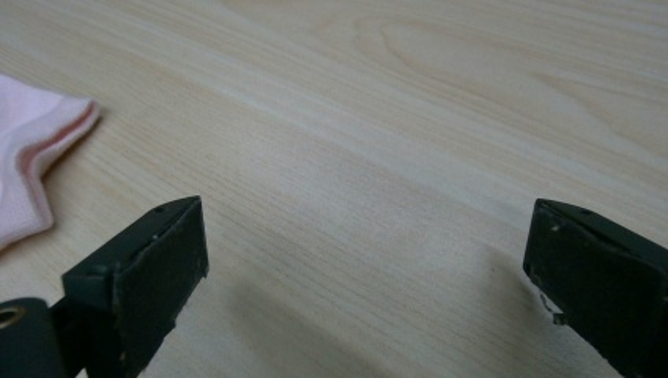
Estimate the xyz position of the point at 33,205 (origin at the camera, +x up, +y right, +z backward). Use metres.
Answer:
(-0.006, -0.107, -0.122)

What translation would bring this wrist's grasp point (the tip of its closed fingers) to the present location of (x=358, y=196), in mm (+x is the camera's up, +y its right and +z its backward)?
(4, 0, -8)

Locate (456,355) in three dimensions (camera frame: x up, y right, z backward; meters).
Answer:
(-0.046, 0.034, -0.094)

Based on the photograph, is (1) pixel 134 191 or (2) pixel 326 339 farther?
(1) pixel 134 191

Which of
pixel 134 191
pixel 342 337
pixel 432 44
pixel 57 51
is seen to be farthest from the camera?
pixel 57 51

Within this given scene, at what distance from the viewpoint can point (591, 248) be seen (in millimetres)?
66

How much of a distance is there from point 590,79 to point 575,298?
4.29 inches

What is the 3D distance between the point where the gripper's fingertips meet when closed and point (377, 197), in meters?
0.010

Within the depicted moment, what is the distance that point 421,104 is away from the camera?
138mm

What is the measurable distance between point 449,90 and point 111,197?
0.139 m

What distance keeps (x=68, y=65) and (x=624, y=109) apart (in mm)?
247

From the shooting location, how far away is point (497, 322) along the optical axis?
0.097 meters

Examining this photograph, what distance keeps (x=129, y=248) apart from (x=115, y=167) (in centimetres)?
8.9

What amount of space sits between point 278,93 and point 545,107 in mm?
108

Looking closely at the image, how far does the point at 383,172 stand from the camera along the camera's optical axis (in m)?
0.124

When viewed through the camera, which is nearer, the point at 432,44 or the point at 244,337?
the point at 244,337

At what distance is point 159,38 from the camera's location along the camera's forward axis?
0.569 feet

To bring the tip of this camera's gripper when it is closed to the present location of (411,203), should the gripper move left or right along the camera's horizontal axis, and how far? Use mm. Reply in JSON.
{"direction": "right", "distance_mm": 18}

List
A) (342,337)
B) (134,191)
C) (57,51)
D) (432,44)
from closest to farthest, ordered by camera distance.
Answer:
1. (342,337)
2. (134,191)
3. (432,44)
4. (57,51)

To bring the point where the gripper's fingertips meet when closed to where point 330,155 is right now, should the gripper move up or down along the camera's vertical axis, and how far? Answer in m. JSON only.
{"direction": "up", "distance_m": 0.019}

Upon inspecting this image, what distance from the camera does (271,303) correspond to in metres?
0.105

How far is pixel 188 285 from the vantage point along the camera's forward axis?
78 millimetres

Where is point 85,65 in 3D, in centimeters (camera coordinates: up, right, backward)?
(6.1, -12.2, -16.7)

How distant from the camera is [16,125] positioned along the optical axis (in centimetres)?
14.4

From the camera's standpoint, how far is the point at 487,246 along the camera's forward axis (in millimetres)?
108

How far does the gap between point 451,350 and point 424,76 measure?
0.106 metres
